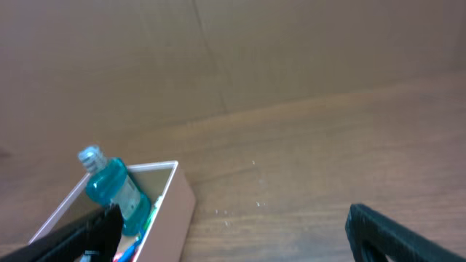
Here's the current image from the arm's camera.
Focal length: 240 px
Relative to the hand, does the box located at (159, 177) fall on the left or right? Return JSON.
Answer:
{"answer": "left"}
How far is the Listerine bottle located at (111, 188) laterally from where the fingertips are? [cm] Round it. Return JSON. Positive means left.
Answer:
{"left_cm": 19}
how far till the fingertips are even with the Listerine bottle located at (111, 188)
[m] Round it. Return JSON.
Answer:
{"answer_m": 0.23}
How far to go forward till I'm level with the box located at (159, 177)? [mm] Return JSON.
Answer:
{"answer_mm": 285}
